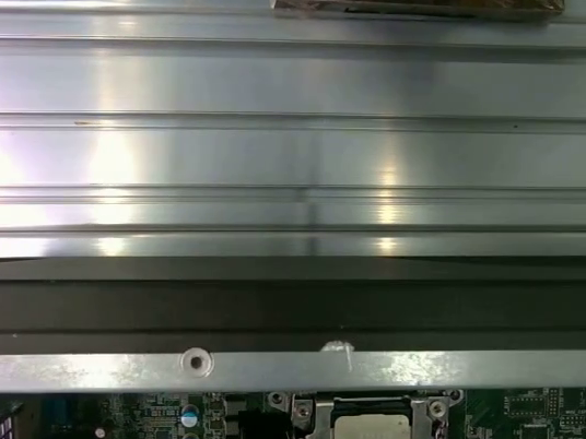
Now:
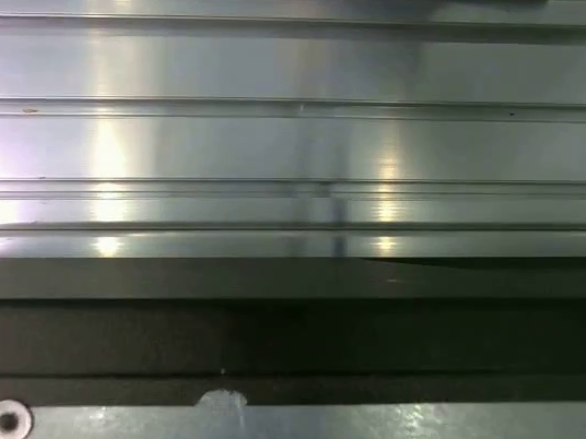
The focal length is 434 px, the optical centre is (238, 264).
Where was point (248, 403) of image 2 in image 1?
[354, 349]
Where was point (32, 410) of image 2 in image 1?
[211, 354]
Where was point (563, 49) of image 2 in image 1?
[562, 69]
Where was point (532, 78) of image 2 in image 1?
[535, 94]
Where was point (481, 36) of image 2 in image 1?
[489, 57]
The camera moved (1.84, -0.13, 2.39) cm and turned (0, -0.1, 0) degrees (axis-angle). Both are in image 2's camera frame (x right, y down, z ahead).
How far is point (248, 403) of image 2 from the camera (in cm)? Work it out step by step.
Match in image 1: (354, 349)
Lens distortion: small
Without the rotation = (354, 349) rotated by (0, 0.1, 0) degrees = (355, 349)
Shift in x = 355 - 248 = 107 px
Pixels from centre = 355 - 238 = 117 px
Depth = (focal length * move right - pixels from centre * move ahead) / shift = (434 * 1.84 - 117 * 2.39) / 107 = (798.56 - 279.63) / 107 = 518.93 / 107 = 4.8 cm
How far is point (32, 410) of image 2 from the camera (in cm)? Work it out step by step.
Match in image 1: (211, 354)
Lens distortion: small
Without the rotation = (211, 354) rotated by (0, 0.1, 0) degrees = (212, 354)
Shift in x = 212 - 32 = 180 px
Pixels from centre = 212 - 238 = -26 px
Depth = (focal length * move right - pixels from centre * move ahead) / shift = (434 * 1.84 - (-26) * 2.39) / 180 = (798.56 - (-62.14)) / 180 = 860.7 / 180 = 4.8 cm
